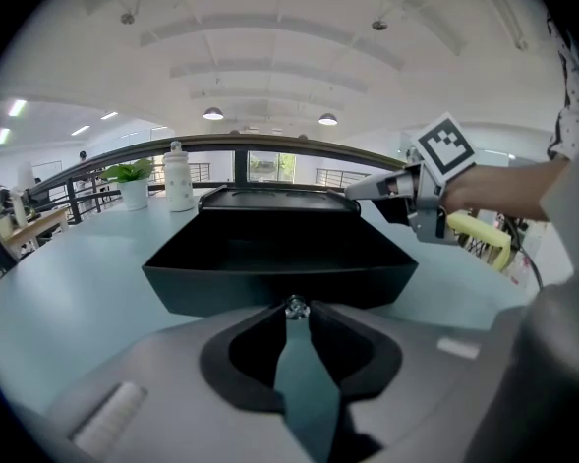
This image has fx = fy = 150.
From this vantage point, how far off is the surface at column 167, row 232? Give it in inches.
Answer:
10.0 inches
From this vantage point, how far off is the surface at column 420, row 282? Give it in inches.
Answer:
6.6 inches
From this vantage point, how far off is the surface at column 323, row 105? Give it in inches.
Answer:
156.2 inches
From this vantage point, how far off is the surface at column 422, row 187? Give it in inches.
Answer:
5.0 inches
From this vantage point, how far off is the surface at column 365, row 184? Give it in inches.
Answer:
7.6 inches
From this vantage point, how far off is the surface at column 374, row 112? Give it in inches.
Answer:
121.5 inches
